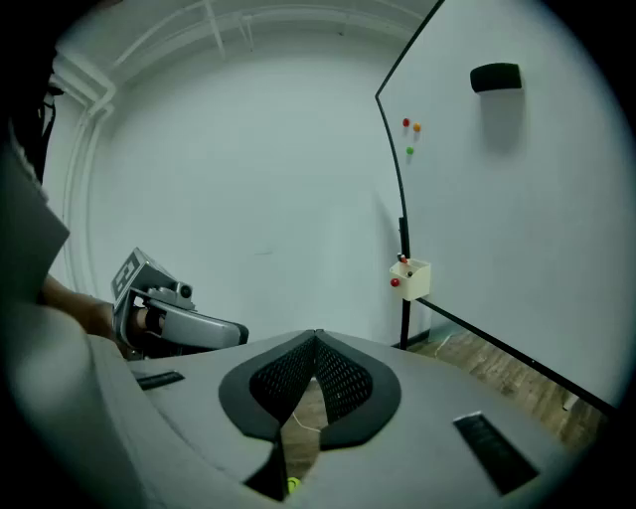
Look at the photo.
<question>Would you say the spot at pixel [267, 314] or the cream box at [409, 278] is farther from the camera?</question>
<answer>The spot at pixel [267, 314].</answer>
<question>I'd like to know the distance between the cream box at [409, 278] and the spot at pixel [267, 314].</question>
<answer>Roughly 795 mm.</answer>
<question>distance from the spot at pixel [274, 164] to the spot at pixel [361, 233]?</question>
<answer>Roughly 666 mm.</answer>
